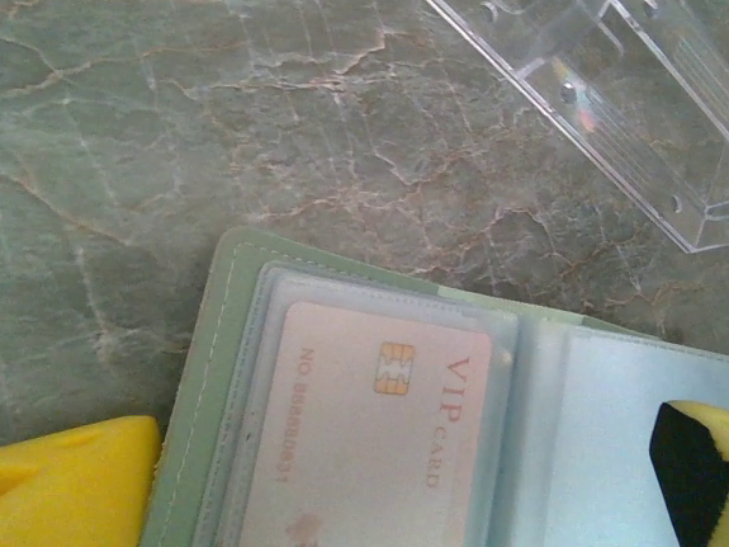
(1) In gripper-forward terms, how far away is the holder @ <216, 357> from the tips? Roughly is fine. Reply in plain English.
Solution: The along-axis distance from the fingertips to the holder @ <216, 357> works out to 1 cm.
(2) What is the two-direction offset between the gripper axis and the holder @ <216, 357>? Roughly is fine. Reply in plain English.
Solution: Along its own axes, the gripper should go toward the holder @ <216, 357> by 4 cm left and 1 cm up.
